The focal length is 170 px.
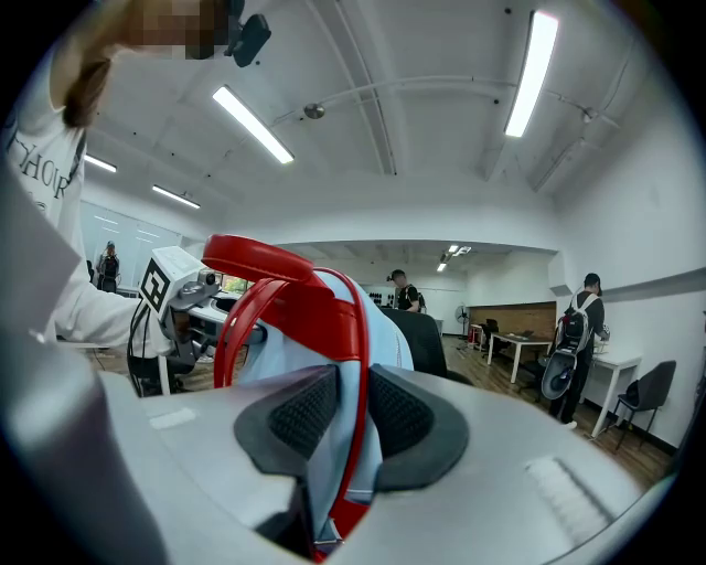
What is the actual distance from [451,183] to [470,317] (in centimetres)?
526.6

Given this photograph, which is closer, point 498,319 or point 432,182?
point 432,182

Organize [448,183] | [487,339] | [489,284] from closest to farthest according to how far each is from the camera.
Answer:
[448,183]
[487,339]
[489,284]

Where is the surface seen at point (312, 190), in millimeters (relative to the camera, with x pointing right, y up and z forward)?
(-793, 1842, 3048)

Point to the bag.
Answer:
(386, 332)

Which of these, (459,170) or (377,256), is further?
(377,256)

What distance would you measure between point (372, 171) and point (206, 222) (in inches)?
184.07

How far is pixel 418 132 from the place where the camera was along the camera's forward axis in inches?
68.54

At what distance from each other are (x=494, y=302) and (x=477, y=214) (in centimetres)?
319.5

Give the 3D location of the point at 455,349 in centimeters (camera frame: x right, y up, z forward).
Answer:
(310.9, -203.1, 438.9)

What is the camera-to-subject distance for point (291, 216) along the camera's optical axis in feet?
10.272

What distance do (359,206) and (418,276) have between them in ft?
13.720

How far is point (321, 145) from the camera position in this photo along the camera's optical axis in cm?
223.1

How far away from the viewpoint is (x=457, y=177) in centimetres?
217.1

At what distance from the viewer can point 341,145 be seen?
2.215m

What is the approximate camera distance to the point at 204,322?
6.96 inches

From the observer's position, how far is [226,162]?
242.7 centimetres

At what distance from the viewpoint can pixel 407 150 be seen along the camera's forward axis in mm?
2087
